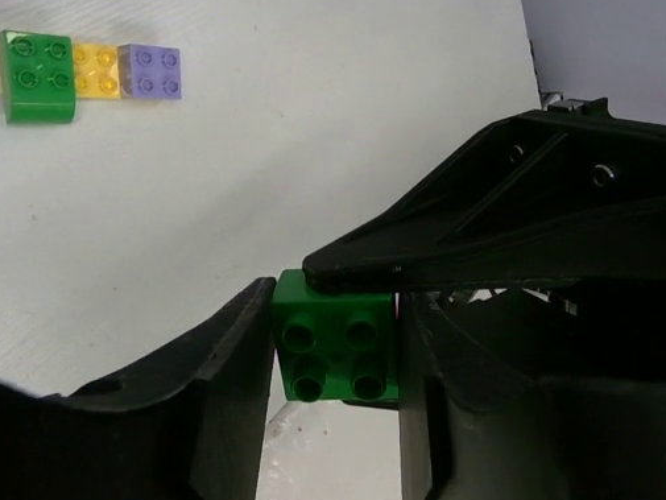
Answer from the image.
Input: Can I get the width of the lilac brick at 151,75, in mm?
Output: roughly 35 millimetres
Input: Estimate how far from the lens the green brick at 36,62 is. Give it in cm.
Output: Looks like 26.9 centimetres.
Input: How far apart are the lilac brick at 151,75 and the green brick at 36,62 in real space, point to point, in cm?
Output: 6.2 centimetres
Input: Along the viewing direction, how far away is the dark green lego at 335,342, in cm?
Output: 13.4 centimetres, roughly.
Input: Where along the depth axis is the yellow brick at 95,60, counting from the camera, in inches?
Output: Roughly 12.0 inches.
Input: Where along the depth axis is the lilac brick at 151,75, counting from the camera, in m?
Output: Its depth is about 0.312 metres.
